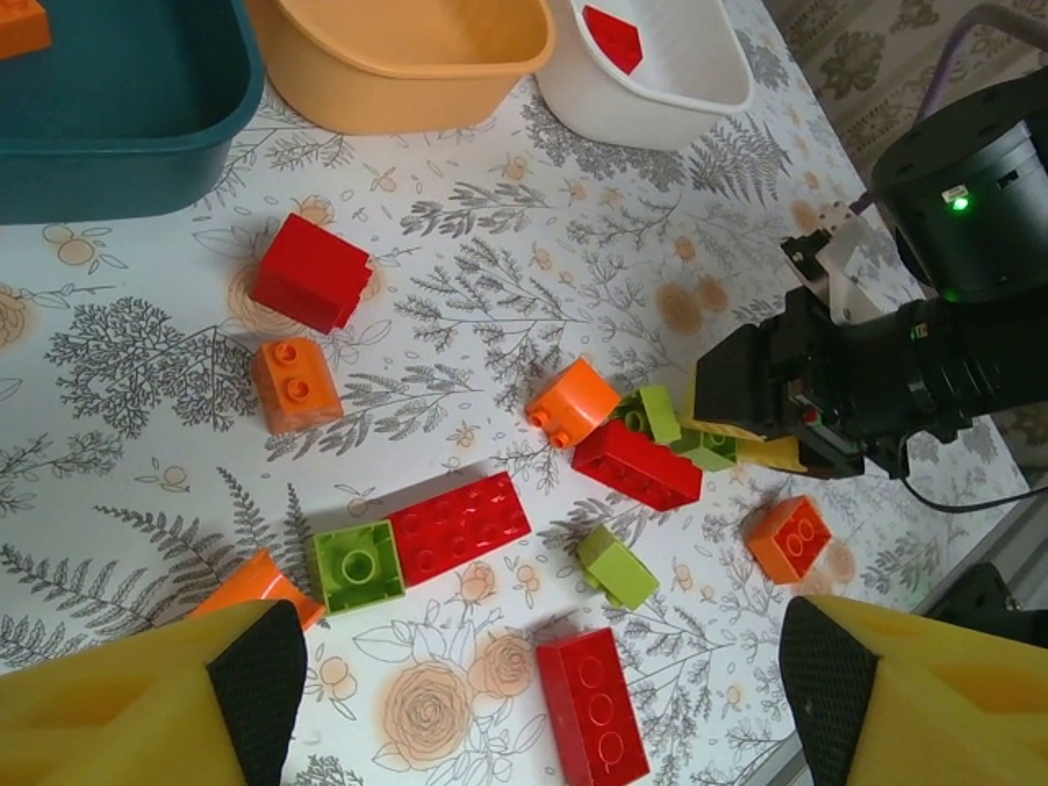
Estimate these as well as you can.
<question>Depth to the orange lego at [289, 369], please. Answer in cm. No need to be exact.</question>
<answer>26 centimeters</answer>
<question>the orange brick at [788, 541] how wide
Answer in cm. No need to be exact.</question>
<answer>4 centimeters</answer>
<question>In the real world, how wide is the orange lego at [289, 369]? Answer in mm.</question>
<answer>30 millimeters</answer>
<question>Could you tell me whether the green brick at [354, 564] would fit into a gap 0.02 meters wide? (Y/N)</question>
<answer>N</answer>
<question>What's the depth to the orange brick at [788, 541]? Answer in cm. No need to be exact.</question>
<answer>38 centimeters</answer>
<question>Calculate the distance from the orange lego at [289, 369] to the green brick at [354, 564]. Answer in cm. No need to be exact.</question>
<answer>8 centimeters</answer>
